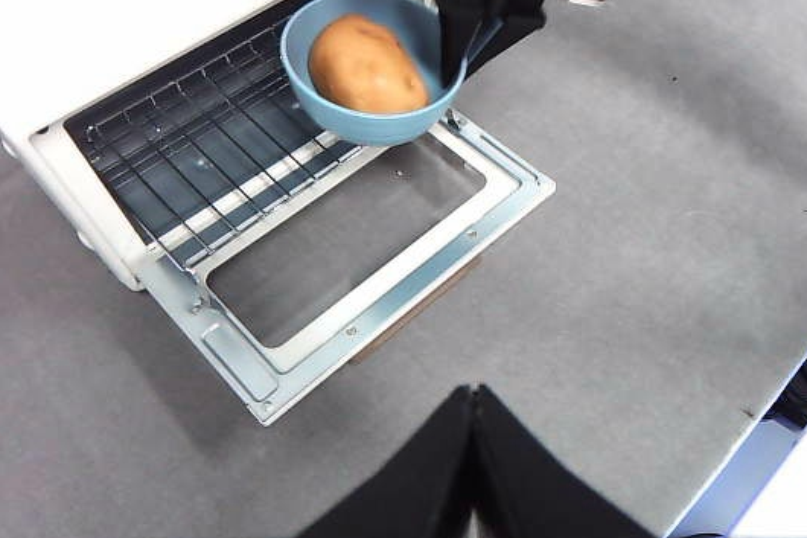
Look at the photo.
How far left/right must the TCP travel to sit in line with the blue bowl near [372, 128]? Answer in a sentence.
To be in line with the blue bowl near [372, 128], the fingertips should slide 70 millimeters to the left.

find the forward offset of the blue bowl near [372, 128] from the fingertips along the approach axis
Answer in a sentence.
In the gripper's forward direction, the gap from the tips to the blue bowl near [372, 128] measures 377 millimeters.

